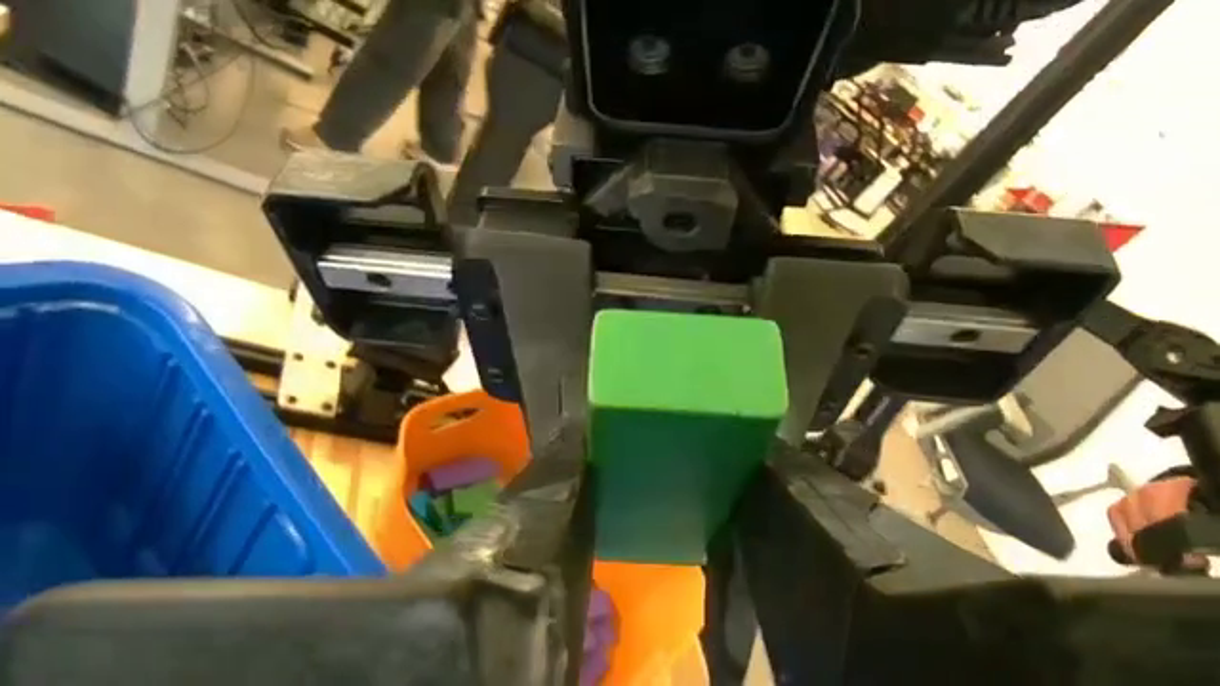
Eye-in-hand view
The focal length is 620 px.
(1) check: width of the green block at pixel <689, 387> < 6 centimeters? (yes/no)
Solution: Yes
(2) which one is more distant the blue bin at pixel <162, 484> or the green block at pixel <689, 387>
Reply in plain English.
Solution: Of the blue bin at pixel <162, 484> and the green block at pixel <689, 387>, the one sitting further away is the blue bin.
